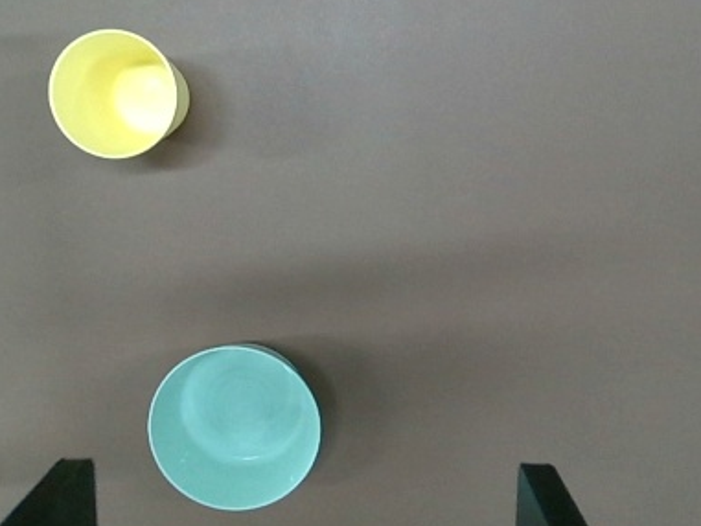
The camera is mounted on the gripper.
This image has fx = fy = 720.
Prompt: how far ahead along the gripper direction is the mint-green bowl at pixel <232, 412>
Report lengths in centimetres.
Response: ~36.9 cm

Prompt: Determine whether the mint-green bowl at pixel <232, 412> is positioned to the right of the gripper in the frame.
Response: no

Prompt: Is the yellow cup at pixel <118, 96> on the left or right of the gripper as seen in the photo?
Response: left

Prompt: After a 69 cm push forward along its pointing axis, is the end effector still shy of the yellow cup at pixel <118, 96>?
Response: no

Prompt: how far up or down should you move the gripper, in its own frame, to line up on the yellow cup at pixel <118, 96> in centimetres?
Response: up 10.8 cm

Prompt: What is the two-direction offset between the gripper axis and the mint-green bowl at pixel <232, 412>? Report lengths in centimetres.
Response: left 8.4 cm / down 12.9 cm

